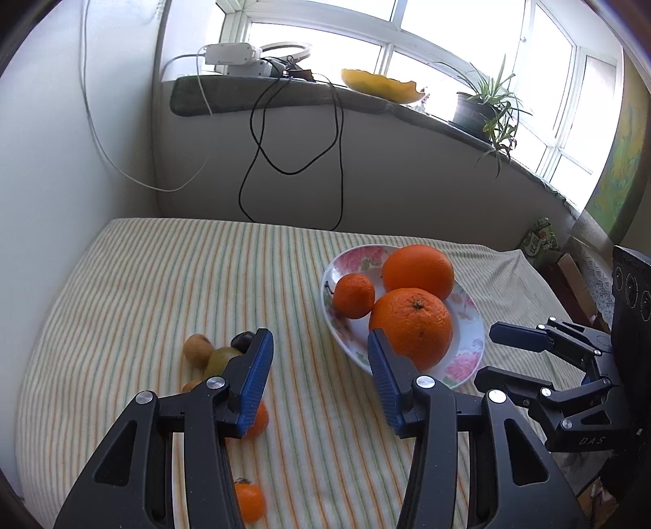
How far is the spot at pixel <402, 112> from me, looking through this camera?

41.5 centimetres

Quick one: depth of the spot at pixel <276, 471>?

12.5 centimetres

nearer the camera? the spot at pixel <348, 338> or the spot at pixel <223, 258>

the spot at pixel <348, 338>

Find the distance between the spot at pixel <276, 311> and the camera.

22.8 centimetres

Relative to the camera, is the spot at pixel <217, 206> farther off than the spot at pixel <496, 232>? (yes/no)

no

